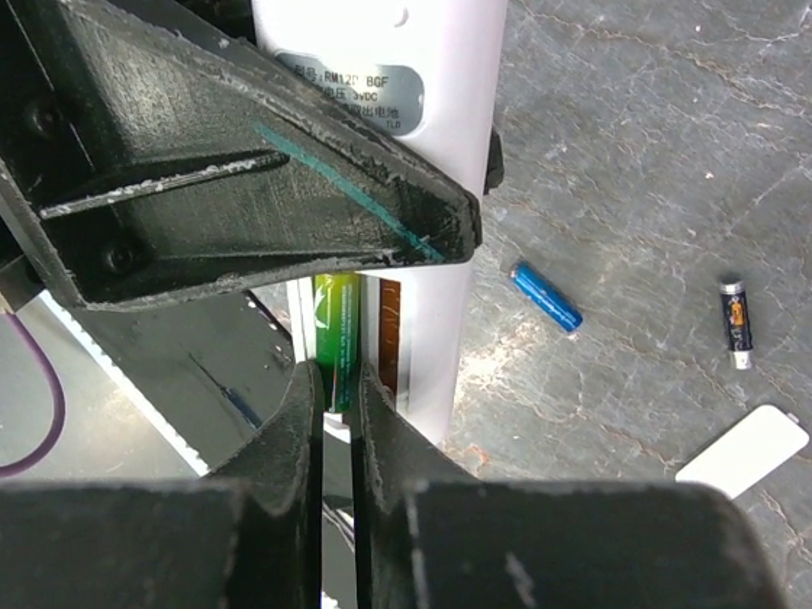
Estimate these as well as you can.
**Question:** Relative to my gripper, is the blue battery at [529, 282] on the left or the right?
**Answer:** right

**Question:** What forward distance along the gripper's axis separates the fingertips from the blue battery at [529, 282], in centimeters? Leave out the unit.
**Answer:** 11

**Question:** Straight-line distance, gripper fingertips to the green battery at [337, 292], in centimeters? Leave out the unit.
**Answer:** 3

